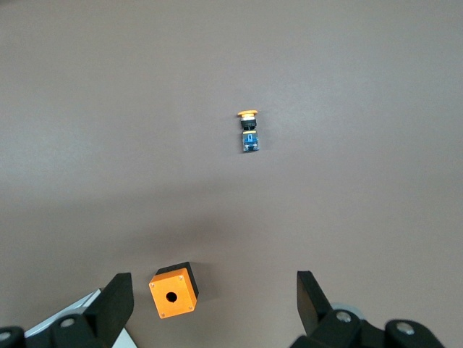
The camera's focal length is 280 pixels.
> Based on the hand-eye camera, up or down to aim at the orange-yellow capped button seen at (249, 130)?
up
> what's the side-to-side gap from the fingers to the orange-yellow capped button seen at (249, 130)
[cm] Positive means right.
4.5
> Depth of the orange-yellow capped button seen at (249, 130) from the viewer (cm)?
53.5
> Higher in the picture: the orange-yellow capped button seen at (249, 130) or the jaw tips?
the orange-yellow capped button seen at (249, 130)
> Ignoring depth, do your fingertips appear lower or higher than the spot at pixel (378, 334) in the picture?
higher
